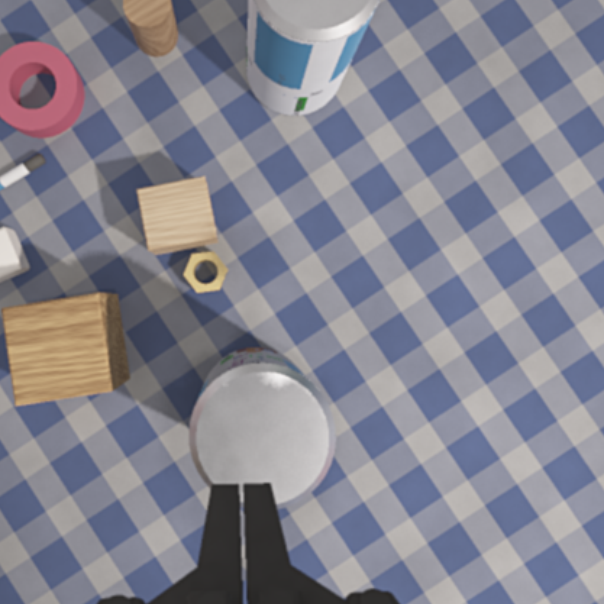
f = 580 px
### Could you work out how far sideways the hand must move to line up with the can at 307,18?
Right 0.035 m

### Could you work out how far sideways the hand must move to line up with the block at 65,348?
Left 0.098 m

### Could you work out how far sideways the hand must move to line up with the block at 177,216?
Left 0.035 m

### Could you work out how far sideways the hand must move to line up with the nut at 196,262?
Left 0.024 m

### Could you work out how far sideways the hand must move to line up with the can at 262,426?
Right 0.014 m

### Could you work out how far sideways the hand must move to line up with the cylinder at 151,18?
Left 0.051 m

